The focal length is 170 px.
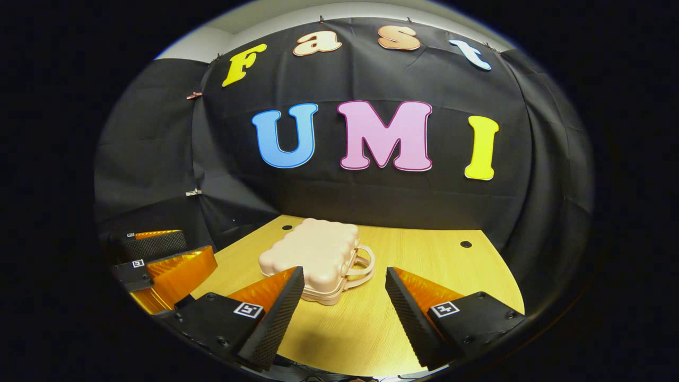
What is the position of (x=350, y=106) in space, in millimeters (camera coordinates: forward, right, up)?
(582, 41, 395)

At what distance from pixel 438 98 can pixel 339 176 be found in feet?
1.856

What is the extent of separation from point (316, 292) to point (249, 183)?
76.0 cm

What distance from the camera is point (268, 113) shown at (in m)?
0.636

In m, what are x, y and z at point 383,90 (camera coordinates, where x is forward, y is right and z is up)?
(0.529, 0.167, 0.459)

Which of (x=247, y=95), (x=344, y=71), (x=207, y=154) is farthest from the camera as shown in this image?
(x=207, y=154)

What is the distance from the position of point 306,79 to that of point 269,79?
0.627ft

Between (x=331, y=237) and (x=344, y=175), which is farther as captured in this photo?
(x=344, y=175)

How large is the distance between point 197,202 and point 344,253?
84.1cm

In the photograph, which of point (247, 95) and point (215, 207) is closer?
point (247, 95)

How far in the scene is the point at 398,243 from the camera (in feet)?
2.170

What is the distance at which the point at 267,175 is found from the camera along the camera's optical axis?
80.2 cm

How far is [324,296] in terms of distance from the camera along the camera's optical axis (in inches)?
13.41

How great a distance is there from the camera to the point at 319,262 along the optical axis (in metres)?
0.373

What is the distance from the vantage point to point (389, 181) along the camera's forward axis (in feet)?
2.199

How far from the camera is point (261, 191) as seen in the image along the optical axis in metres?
0.879

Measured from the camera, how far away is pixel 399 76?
19.13 inches
